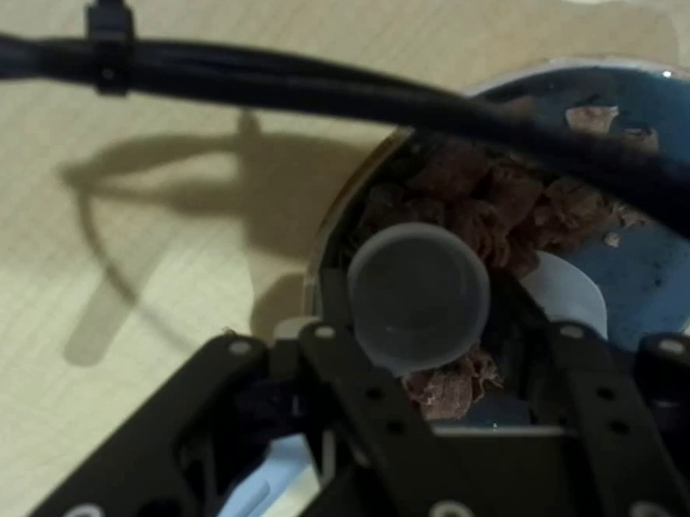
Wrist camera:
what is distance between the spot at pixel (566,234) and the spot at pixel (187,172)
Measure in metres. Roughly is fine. approximately 0.15 metres
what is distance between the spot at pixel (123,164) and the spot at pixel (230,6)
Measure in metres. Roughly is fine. approximately 0.07 metres
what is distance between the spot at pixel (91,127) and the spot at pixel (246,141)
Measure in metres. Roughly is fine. approximately 0.05 metres
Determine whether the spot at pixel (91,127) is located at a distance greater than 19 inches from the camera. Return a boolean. false
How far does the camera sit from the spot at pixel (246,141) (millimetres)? approximately 211 millimetres
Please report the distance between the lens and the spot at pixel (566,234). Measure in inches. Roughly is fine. approximately 9 inches
